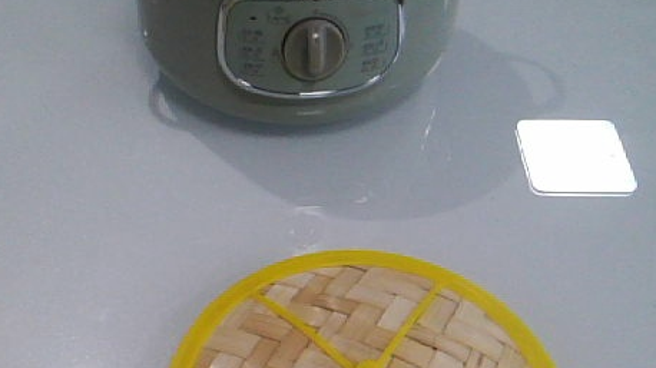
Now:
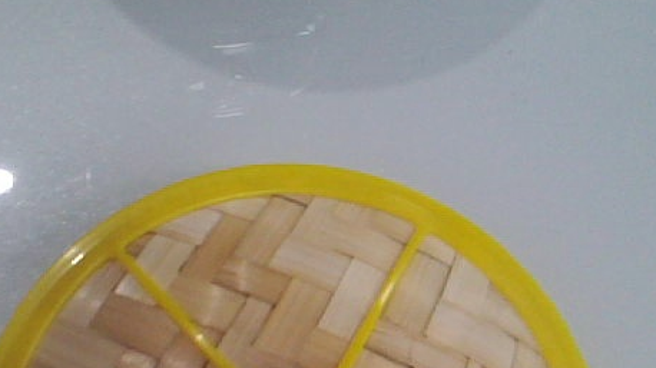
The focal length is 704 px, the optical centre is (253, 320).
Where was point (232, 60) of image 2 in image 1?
[318, 205]
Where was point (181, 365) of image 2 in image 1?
[294, 344]
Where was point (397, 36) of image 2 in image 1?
[420, 194]
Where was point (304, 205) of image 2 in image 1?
[365, 270]
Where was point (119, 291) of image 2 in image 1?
[255, 311]
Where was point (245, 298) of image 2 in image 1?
[331, 312]
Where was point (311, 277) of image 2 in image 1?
[371, 303]
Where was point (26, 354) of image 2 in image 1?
[199, 344]
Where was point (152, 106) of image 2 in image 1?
[269, 228]
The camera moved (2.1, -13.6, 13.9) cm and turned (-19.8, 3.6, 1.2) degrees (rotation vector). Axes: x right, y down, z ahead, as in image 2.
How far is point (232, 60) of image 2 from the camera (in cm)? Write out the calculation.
Same point in image 1: (318, 205)
Lens distortion: small
Corrected for the turn = (318, 205) rotated by (19.8, -3.6, -1.2) degrees = (273, -72)
Disparity in y = -72 - 60 = -132 px
Pixels from centre = -72 - 320 = -392 px
Depth = (focal length · move down - pixels from centre · move ahead) / disparity = (704 · (-13.6) - (-392) · 13.9) / (-132) = (-9574.4 - (-5448.8)) / (-132) = -4125.6 / (-132) = 31.3 cm
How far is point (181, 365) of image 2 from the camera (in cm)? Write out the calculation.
Same point in image 1: (294, 344)
Lens distortion: small
Corrected for the turn = (294, 344) rotated by (19.8, -3.6, -1.2) degrees = (248, 93)
Disparity in y = 93 - 365 = -272 px
Pixels from centre = 93 - 320 = -227 px
Depth = (focal length · move down - pixels from centre · move ahead) / disparity = (704 · (-13.6) - (-227) · 13.9) / (-272) = (-9574.4 - (-3155.3)) / (-272) = -6419.1 / (-272) = 23.6 cm
